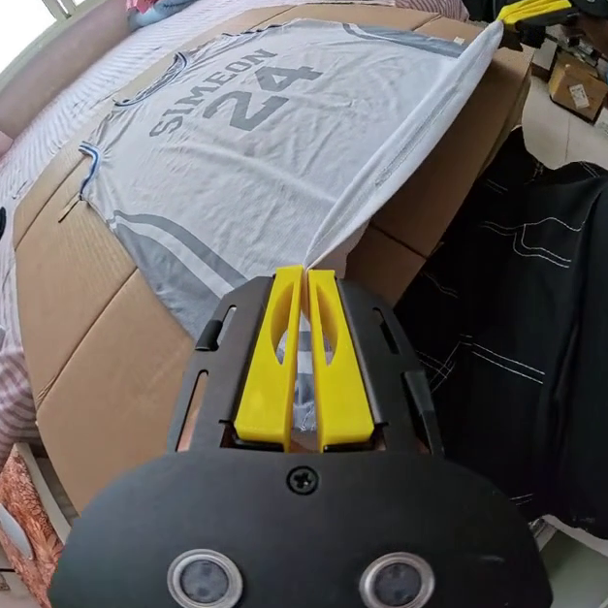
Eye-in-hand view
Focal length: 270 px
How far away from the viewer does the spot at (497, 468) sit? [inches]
Around 8.5 inches
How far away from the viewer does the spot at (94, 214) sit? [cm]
Around 45.7 centimetres
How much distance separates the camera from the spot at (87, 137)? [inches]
Around 24.5 inches
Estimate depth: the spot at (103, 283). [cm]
Around 38.5 centimetres
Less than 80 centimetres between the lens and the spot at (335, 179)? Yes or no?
Yes
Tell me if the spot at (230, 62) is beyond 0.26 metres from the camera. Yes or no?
Yes
